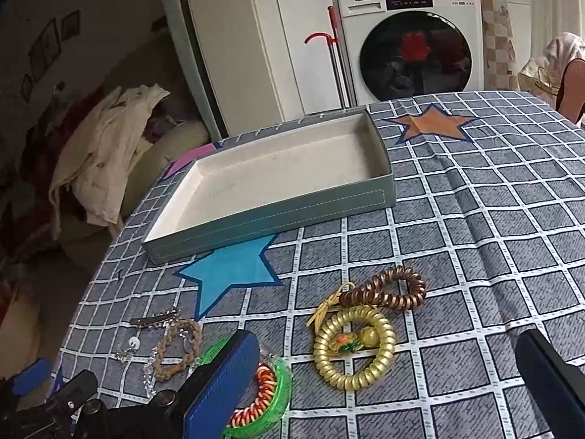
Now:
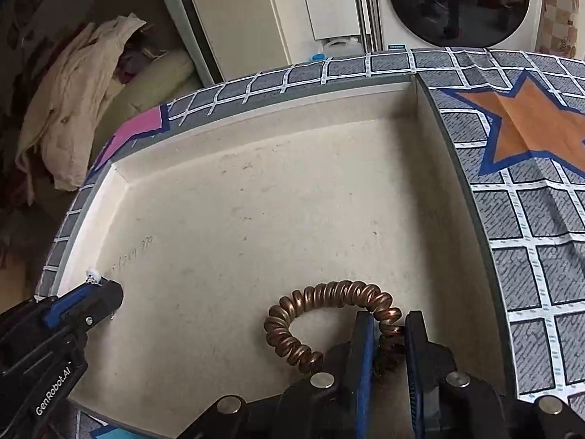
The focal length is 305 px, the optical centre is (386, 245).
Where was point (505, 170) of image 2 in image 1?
[407, 141]
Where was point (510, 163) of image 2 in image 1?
[410, 138]
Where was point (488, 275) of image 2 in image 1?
[383, 152]
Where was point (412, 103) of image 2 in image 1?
[364, 123]
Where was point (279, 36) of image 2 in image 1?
[278, 111]
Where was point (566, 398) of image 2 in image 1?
[432, 196]
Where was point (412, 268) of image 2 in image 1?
[362, 171]
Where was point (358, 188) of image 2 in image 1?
[340, 155]
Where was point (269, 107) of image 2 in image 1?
[296, 129]
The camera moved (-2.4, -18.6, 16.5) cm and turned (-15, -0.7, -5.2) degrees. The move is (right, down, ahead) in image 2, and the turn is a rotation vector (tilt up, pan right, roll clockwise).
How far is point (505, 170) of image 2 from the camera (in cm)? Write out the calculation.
Same point in image 1: (407, 141)
Lens distortion: too large to triangulate
Depth by eye: about 17.6 cm
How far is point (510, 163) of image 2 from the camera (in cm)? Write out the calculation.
Same point in image 1: (410, 138)
Lens distortion: too large to triangulate
Depth by eye: about 17.9 cm
